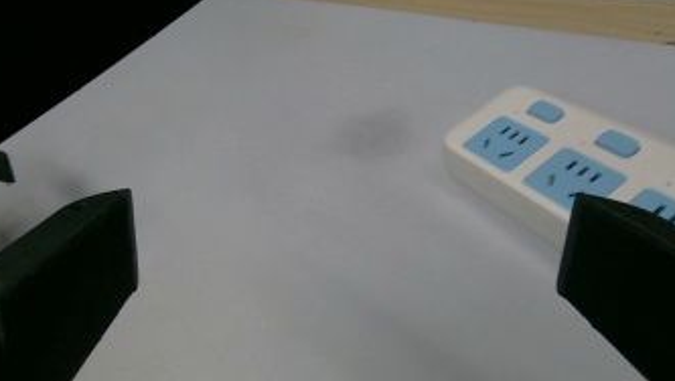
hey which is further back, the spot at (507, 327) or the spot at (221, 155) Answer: The spot at (221, 155)
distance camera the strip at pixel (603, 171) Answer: 0.228 m
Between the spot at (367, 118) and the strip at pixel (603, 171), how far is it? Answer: 0.165 m
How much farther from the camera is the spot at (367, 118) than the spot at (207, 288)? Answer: 0.066 m
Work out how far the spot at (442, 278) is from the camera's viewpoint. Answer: 0.244 m
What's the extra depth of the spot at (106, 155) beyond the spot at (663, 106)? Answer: 0.131 m
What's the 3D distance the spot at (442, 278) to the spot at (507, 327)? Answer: 0.039 m
